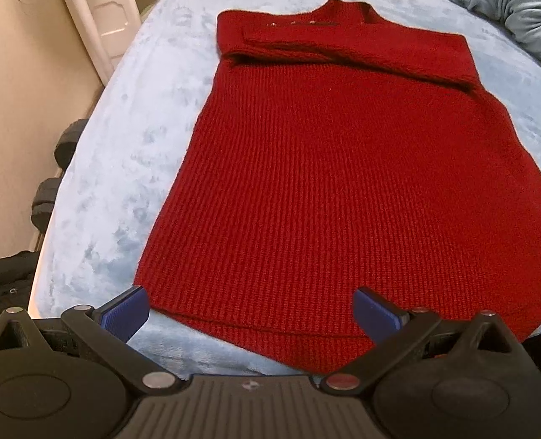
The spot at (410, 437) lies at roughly 4.2 cm from the camera.
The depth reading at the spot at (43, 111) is 75.1 cm.
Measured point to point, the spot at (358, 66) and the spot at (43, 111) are 91.3 cm apart.
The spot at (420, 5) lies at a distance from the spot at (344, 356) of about 87.6 cm.
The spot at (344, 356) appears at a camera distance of 23.3 cm.
